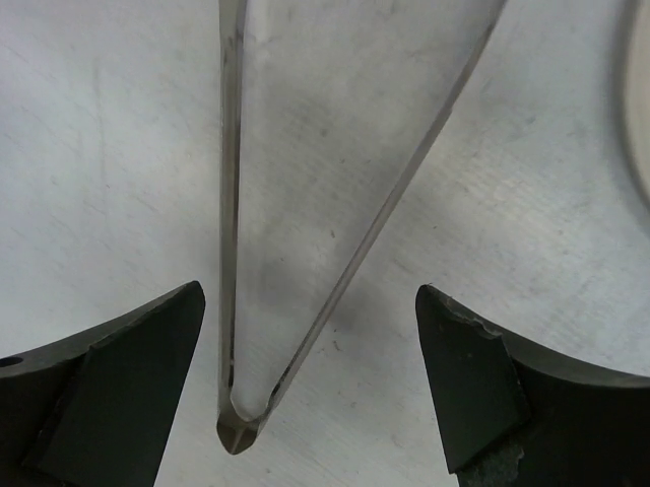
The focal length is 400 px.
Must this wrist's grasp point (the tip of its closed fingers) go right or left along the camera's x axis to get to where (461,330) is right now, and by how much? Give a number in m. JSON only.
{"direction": "right", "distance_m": 0.041}

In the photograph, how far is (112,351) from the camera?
0.286 ft

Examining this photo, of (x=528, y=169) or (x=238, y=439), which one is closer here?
(x=528, y=169)

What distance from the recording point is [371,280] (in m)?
0.194

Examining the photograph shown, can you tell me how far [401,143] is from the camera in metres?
0.180

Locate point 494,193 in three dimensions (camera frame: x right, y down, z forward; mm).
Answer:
(76, -25, 177)

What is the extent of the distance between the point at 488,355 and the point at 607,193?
0.130 m

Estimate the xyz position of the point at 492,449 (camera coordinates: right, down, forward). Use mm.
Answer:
(35, 42, 83)

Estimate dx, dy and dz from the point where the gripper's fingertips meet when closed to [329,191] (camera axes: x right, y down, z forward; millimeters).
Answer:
(8, -44, 40)

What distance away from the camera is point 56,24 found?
19.7 cm

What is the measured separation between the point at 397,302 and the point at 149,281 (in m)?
0.132

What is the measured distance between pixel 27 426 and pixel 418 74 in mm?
177

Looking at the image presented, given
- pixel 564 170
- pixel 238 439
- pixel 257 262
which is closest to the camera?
pixel 564 170

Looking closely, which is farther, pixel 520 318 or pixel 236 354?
pixel 236 354

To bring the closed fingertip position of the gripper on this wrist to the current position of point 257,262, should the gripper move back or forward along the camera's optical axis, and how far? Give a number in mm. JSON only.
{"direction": "forward", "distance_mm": 53}

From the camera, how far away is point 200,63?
0.620 ft

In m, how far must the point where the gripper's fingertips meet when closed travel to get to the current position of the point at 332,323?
0.056

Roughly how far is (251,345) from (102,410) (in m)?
0.129

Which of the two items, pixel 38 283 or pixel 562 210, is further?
pixel 38 283

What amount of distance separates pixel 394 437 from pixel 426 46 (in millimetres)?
190

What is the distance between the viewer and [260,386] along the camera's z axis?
21.4 centimetres

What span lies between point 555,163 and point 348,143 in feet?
0.297

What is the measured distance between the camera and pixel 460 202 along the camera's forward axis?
181mm

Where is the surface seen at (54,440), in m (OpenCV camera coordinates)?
(-0.047, 0.034, 0.069)

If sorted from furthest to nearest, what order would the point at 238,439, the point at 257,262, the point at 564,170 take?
1. the point at 238,439
2. the point at 257,262
3. the point at 564,170

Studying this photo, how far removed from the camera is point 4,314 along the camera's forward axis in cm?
23.5

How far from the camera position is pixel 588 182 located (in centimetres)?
17.0
